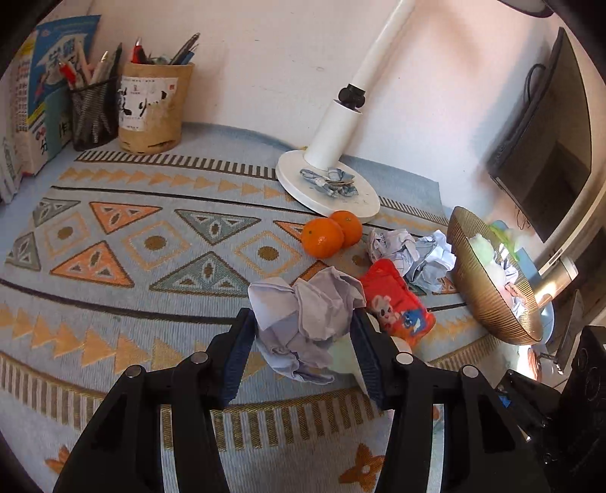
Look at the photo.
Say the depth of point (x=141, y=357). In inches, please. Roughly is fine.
4 in from the camera.
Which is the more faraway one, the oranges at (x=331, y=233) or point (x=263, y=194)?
That's point (x=263, y=194).
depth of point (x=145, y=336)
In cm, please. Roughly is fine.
Estimated at 12 cm.
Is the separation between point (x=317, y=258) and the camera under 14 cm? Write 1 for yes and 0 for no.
0
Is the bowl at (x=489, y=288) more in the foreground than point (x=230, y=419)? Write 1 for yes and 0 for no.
0
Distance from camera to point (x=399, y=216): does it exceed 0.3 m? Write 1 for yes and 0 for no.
1
